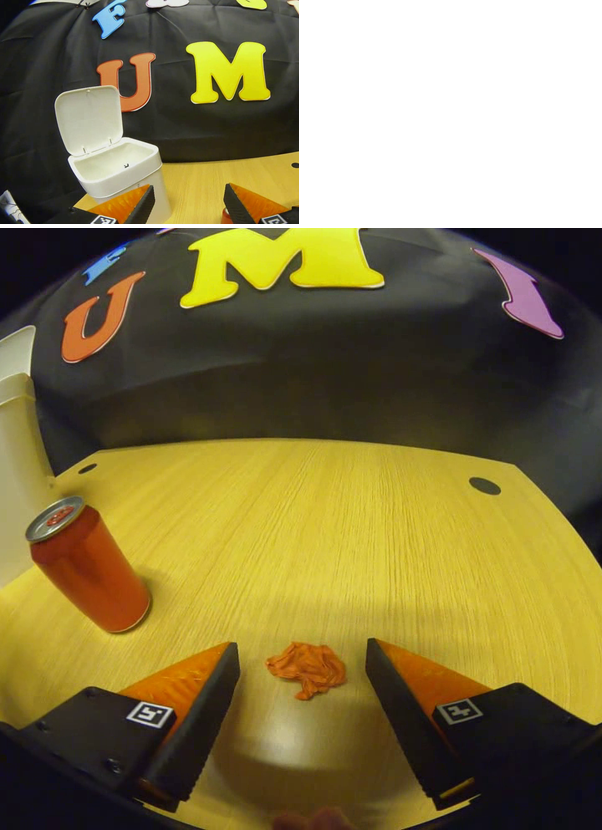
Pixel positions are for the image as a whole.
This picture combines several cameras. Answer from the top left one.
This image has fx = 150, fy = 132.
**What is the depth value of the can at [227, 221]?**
It's 8.9 in away.

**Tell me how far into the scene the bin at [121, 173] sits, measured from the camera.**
Approximately 9.7 in.

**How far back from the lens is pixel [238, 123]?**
Its depth is about 20.8 in.

